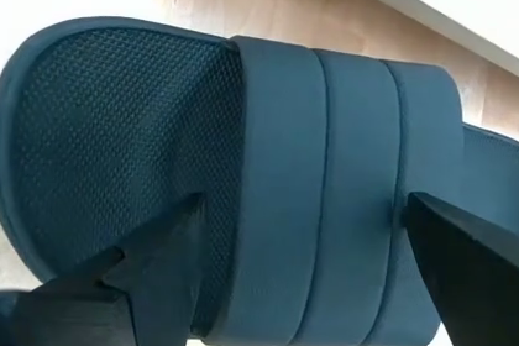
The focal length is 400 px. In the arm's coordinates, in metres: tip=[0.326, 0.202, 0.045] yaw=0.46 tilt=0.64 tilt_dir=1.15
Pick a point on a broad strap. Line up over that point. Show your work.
Broad strap: at (331, 194)
Going straight down, the gripper lands at: (309, 206)
Error right in the image: about -0.004 m
Error up in the image: about 0.004 m
Image right, in the arm's axes = (cos(yaw), sin(yaw)) = (cos(0.46), sin(0.46)) = (0.896, 0.444)
Image up, in the arm's axes = (-sin(yaw), cos(yaw)) = (-0.444, 0.896)
Move = error right * image right + error up * image up = -0.004 * (0.896, 0.444) + 0.004 * (-0.444, 0.896) = (-0.005, 0.002) m
New position = tip + move = (0.326, 0.202) + (-0.005, 0.002) = (0.321, 0.204) m
Distance to move = sqrt((-0.005)^2 + 0.002^2) = 0.005 m
Lined up before moving (within 0.02 m)? 0.005 < 0.02, so yes
